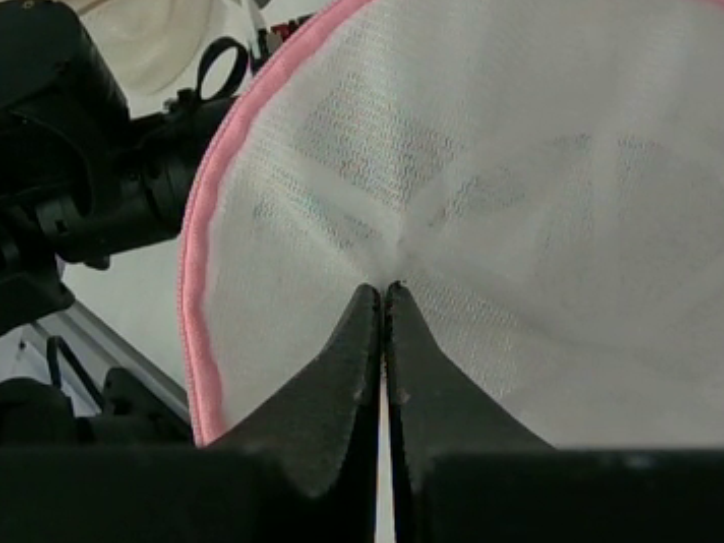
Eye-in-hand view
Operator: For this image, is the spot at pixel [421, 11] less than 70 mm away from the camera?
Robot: nope
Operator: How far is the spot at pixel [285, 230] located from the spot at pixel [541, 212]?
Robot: 51 mm
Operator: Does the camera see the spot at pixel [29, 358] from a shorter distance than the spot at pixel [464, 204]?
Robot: nope
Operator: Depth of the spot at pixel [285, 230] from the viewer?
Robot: 148 mm
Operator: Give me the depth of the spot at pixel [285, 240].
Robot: 149 mm
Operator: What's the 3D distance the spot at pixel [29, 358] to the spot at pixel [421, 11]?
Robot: 765 mm
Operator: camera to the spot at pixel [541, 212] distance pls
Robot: 156 mm
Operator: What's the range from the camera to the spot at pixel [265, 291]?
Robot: 151 mm
